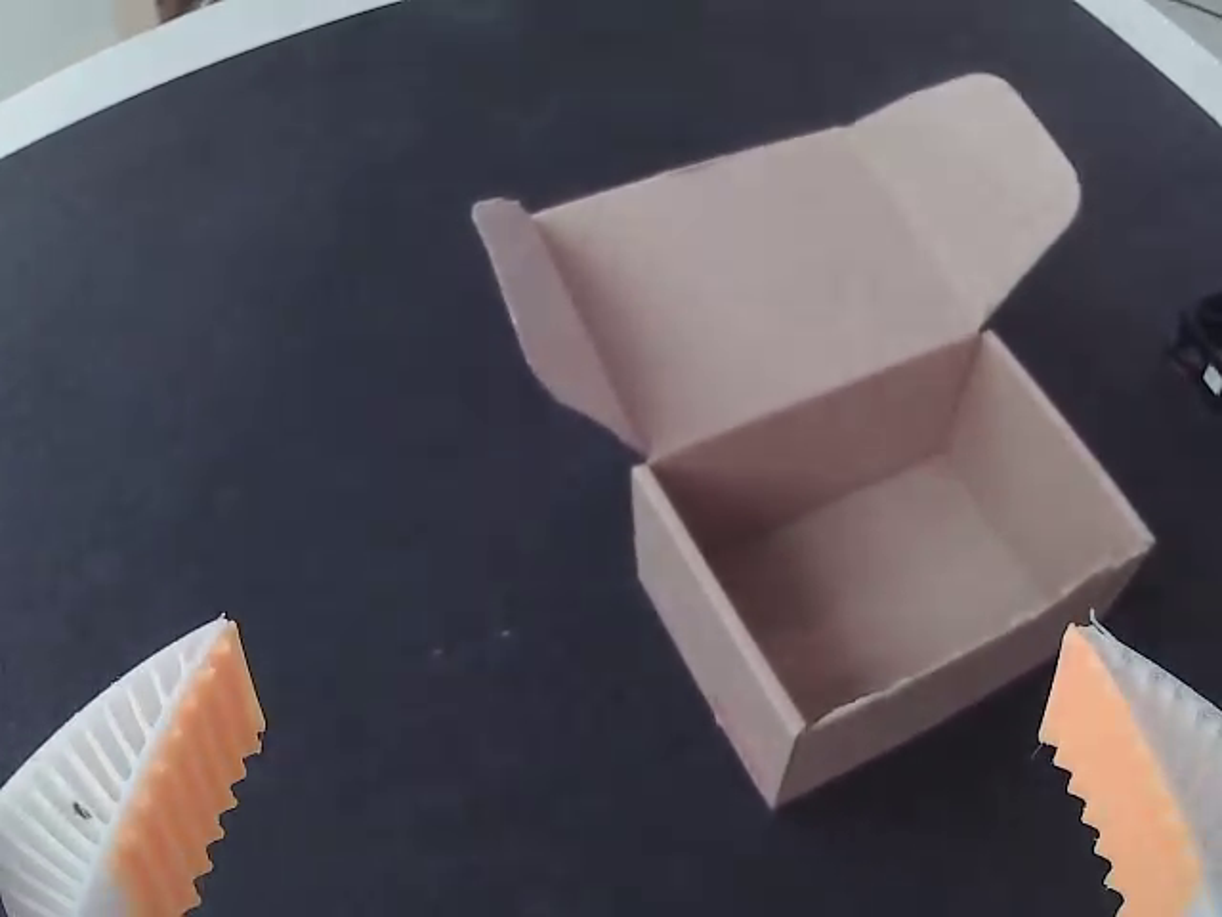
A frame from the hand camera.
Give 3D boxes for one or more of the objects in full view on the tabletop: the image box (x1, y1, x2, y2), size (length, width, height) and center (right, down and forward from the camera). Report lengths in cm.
open cardboard box: [475, 76, 1151, 804]; [24.6, 23.4, 16.9]; [9.1, -2.0, 42.8] cm

